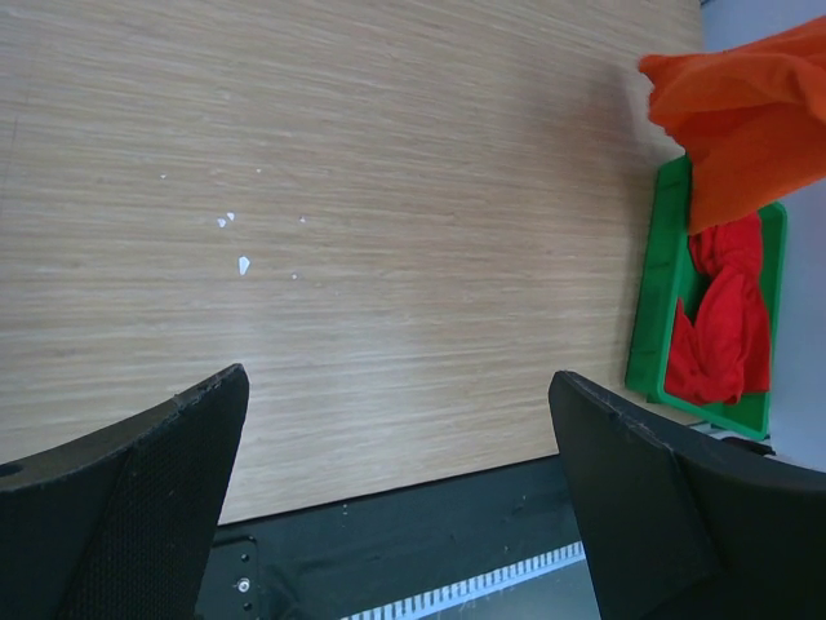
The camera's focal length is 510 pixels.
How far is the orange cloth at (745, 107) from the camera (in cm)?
56.6
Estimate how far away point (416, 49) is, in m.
0.561
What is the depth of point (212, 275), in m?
0.440
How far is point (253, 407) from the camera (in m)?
0.448
